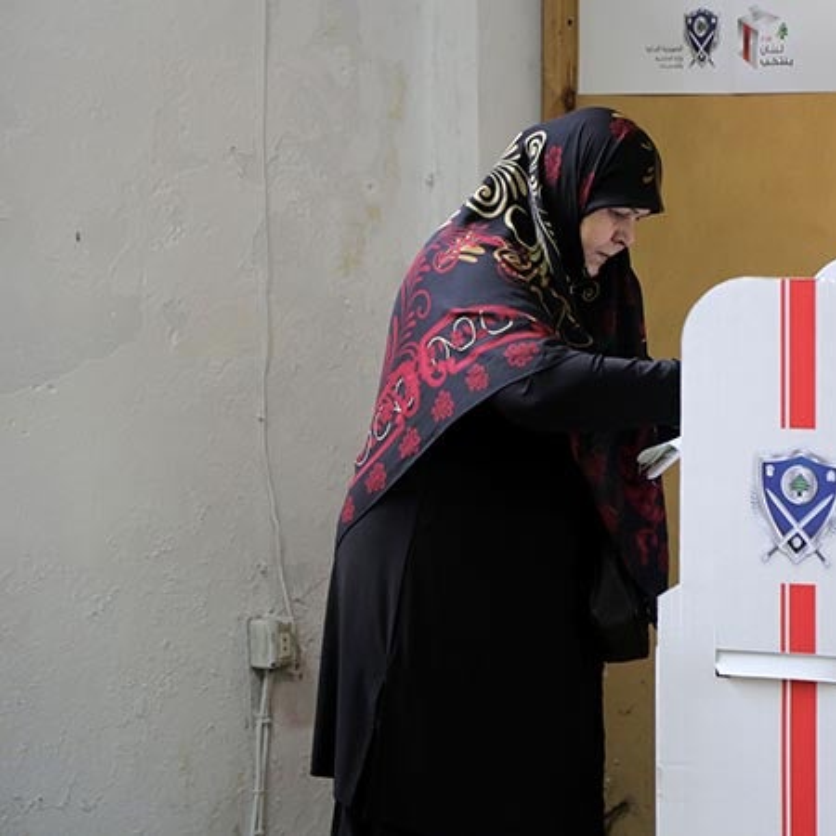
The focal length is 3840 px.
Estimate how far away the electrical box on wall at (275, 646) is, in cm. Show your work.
Endpoints: (271, 613), (271, 671)
Real span ≈ 8.9 cm
Span in the image = 671 - 613 = 58 px
Distance from the camera = focal length × real span / span in the image = 3840 × 8.9 / 58 = 589.2 cm
